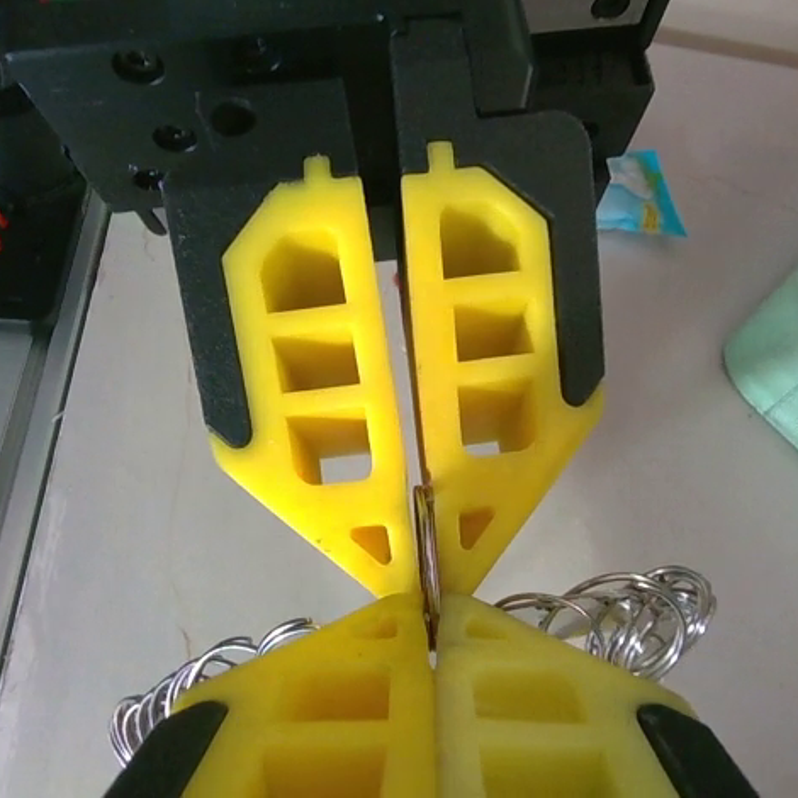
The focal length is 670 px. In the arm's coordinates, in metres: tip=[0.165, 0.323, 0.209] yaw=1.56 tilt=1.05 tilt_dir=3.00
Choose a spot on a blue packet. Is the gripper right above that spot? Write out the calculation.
Blue packet: at (635, 204)
Where the gripper would land: (312, 743)
Gap right in the picture ~ 0.180 m
Gap up in the picture ~ 0.322 m
Picture right, in the arm's axes = (cos(yaw), sin(yaw)) = (cos(1.56), sin(1.56)) = (0.011, 1.000)
Picture up, in the arm's axes = (-sin(yaw), cos(yaw)) = (-1.000, 0.011)
Move = gap right * picture right + gap up * picture up = 0.180 * (0.011, 1.000) + 0.322 * (-1.000, 0.011) = (-0.320, 0.184) m
New position = tip + move = (0.165, 0.323) + (-0.320, 0.184) = (-0.155, 0.507) m
Distance to move = sqrt((-0.320)**2 + 0.184**2) = 0.369 m
Lined up (within 0.02 m)? 0.369 >= 0.02, so no
